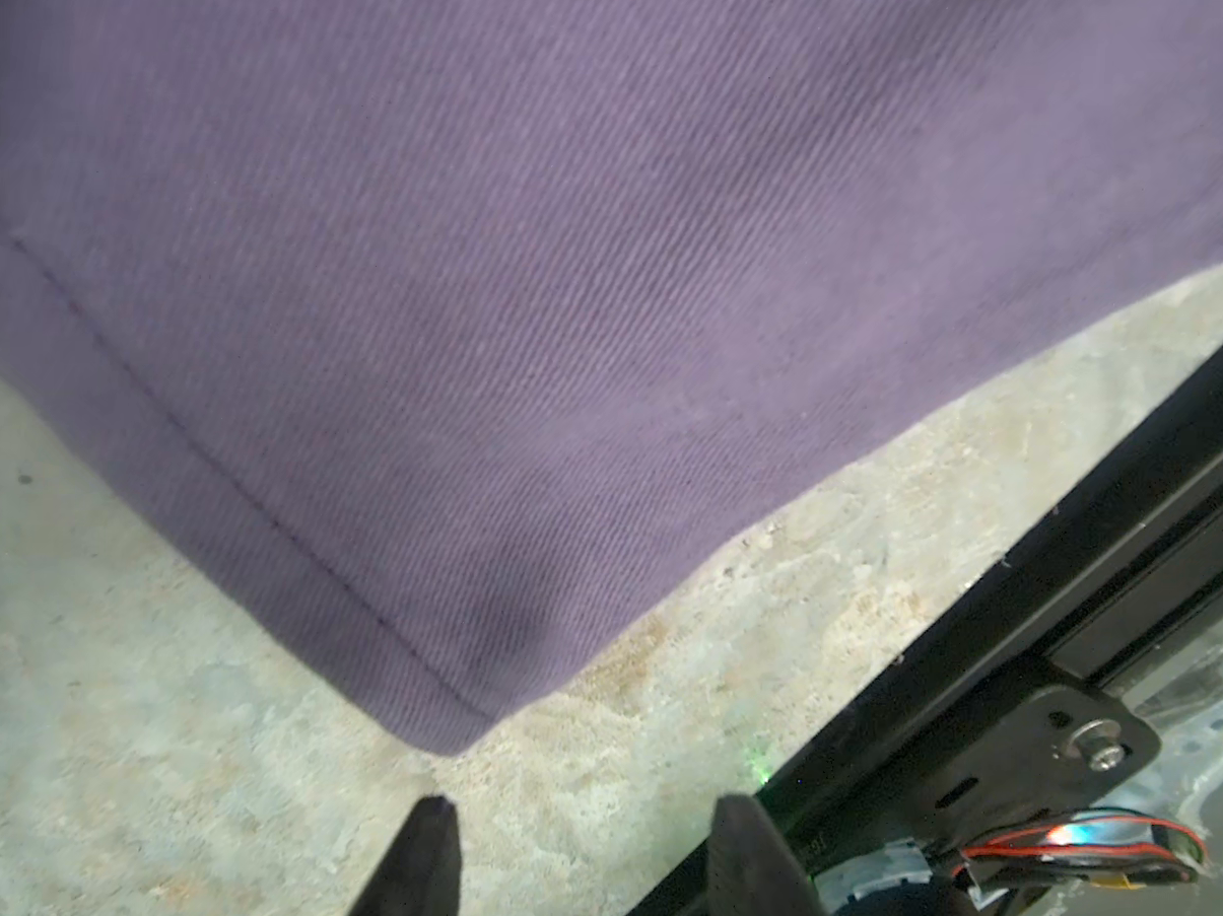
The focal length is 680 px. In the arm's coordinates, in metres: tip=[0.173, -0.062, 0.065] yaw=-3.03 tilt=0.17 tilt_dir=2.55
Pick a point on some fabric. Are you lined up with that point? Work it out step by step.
Fabric: at (483, 182)
Where the gripper would land: (551, 539)
Offset right in the picture: about -0.008 m
Offset up in the picture: about 0.067 m
Picture right, in the arm's axes = (cos(yaw), sin(yaw)) = (cos(-3.03), sin(-3.03)) = (-0.994, -0.111)
Picture up, in the arm's axes = (-sin(yaw), cos(yaw)) = (0.111, -0.994)
Move = offset right * picture right + offset up * picture up = -0.008 * (-0.994, -0.111) + 0.067 * (0.111, -0.994) = (0.015, -0.066) m
Target = tip + move = (0.173, -0.062) + (0.015, -0.066) = (0.188, -0.128) m
Length of the move = sqrt(0.015^2 + (-0.066)^2) = 0.068 m
Lined up (within 0.02 m)? 0.068 >= 0.02, so no
